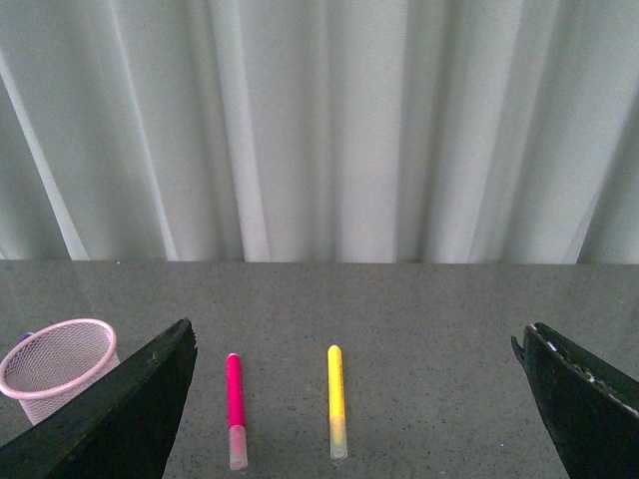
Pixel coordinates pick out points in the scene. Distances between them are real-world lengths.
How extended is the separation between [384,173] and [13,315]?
1.839ft

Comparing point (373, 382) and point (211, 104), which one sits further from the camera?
point (211, 104)

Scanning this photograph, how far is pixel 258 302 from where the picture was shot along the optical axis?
568 mm

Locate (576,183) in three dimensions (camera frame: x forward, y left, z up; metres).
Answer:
(0.599, -0.390, 0.093)

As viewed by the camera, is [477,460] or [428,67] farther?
[428,67]

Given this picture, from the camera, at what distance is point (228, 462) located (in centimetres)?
35.8

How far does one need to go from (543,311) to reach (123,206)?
2.189ft

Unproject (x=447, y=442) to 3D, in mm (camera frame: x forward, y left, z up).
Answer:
(375, -121, -189)

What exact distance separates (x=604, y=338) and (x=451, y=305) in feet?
0.616

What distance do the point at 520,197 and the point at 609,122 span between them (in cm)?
15.2

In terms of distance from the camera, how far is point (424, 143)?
588 millimetres

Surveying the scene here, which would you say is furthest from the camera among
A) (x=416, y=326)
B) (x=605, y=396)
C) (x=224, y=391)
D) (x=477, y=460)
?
(x=416, y=326)

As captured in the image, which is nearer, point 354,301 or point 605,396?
point 605,396

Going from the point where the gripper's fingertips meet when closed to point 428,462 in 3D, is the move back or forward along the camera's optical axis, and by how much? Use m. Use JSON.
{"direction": "forward", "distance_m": 0.257}

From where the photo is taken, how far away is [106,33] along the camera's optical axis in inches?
19.81

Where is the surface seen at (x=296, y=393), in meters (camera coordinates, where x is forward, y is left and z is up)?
(0.426, 0.026, -0.161)

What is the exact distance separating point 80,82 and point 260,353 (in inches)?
17.52

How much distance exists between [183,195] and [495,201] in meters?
0.484

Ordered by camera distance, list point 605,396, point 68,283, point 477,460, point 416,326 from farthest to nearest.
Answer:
point 68,283 → point 416,326 → point 477,460 → point 605,396

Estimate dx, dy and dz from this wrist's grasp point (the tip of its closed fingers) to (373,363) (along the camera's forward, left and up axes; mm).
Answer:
(362, -55, -117)

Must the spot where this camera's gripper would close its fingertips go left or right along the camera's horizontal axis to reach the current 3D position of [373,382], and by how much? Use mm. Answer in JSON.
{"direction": "right", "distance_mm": 52}

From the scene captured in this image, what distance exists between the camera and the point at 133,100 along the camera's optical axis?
516mm

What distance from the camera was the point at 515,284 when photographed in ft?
1.964

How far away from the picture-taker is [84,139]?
1.897ft

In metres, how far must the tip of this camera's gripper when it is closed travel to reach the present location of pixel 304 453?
0.317

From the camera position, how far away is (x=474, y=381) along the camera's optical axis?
1.435ft

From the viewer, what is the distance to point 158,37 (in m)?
0.491
